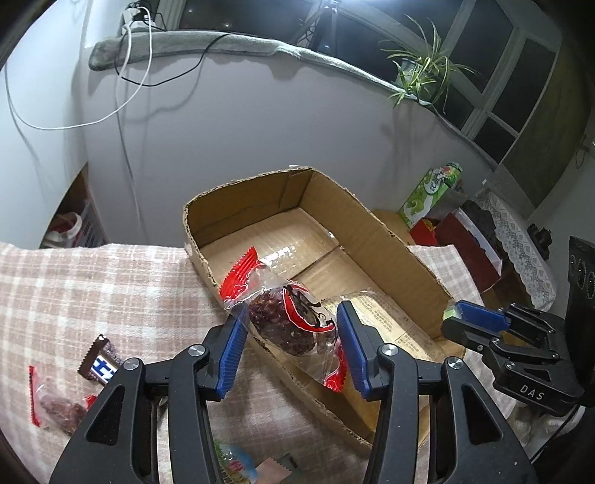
How far is it from point <407, 72> over to point <278, 389>, in inches? Tell me briefly. Answer: roughly 25.4 in
How far does the camera sit from point <407, 72>, in inches? Tell me briefly. Answer: It's 14.9 in away.
Estimate how far from the lens the open cardboard box seen at <394, 242> is. In inches, please. Tell me briefly. Answer: Roughly 8.7 in from the viewpoint.
How far does the wrapped bread slice pack seen at <387, 320> lie from the point of view of this shot, in inches? Tell me briefly. Answer: The wrapped bread slice pack seen at <387, 320> sits about 6.4 in away.
Distance of the open cardboard box seen at <394, 242> relative to the green carton seen at <431, 190>, in inches? Tell me briefly. Answer: Straight line: 26.2 in.
Range to point <315, 116>, in inches? Tell me briefly. Answer: Close to 19.3 in.
Judge whether the green carton seen at <431, 190> lies more than 18 in away from the camera. Answer: yes
Which one's nearer, point <278, 389> or point <212, 137>? Tell me briefly. Answer: The nearer one is point <278, 389>.
